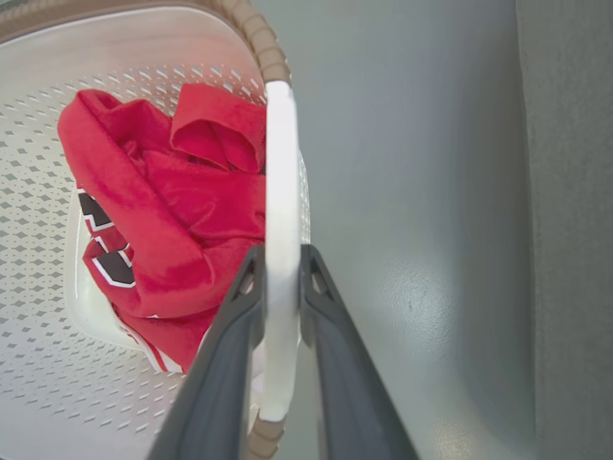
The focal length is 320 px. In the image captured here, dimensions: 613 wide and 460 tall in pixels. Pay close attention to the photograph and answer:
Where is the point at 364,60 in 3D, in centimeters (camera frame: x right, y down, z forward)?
(4.5, -13.3, 25.1)

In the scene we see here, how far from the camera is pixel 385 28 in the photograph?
254 mm

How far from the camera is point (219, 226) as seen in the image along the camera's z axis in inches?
6.68

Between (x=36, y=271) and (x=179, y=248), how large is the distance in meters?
0.200

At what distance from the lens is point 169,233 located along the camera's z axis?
0.156 m

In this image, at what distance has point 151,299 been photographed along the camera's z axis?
0.537 ft

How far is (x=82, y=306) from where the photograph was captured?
0.873 feet

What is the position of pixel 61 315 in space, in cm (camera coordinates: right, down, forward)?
(-22.3, 7.8, 25.9)

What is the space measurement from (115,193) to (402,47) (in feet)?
0.778

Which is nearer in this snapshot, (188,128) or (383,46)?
(188,128)

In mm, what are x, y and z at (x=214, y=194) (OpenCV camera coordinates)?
(-51, -20, 171)

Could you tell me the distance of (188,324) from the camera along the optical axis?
0.612 ft

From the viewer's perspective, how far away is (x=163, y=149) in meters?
0.175

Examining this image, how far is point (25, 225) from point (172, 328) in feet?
0.604

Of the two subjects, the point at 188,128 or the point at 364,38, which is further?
the point at 364,38

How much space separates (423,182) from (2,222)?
0.339 meters

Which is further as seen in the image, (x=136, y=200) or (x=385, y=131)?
(x=385, y=131)

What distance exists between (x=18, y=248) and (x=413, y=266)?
325 millimetres

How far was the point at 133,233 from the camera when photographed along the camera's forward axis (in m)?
0.154

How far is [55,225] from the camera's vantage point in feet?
0.859

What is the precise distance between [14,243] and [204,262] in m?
0.211
